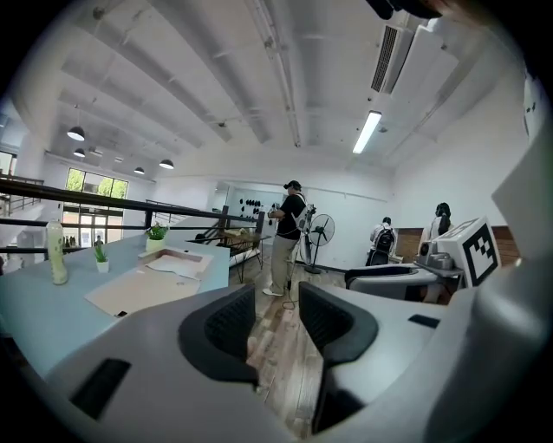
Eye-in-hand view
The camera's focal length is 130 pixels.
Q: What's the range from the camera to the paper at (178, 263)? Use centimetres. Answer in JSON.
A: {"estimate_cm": 57.1}
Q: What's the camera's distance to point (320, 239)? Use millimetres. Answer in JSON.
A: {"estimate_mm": 3251}
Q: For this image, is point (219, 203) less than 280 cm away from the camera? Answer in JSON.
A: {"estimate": false}
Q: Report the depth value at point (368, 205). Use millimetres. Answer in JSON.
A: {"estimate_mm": 3210}
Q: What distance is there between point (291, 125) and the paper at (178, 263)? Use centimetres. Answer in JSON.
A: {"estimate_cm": 340.9}
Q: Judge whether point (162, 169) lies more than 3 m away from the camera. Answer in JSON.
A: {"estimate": true}
